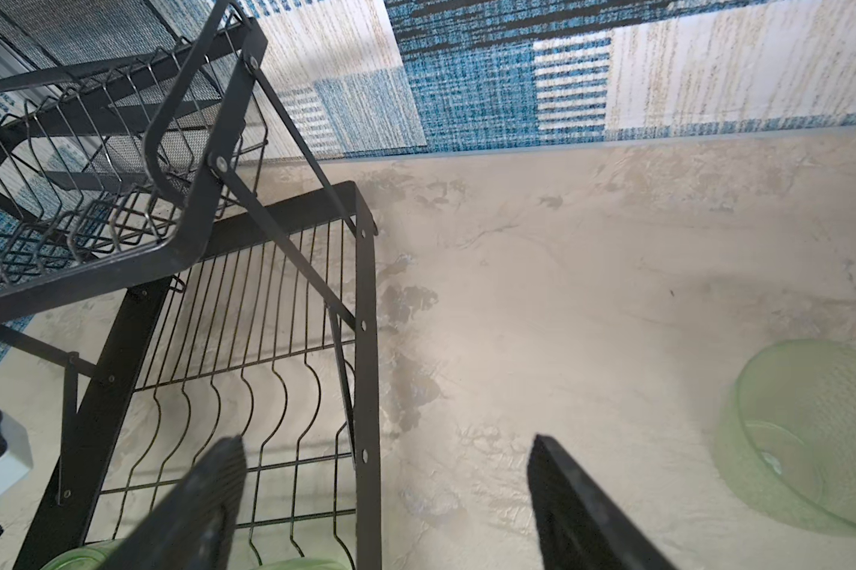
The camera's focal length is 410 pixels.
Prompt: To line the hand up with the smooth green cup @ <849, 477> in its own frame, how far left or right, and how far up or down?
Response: Move 27.5 cm to the right and 13.9 cm down.

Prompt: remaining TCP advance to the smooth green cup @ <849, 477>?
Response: Still 8.8 cm.

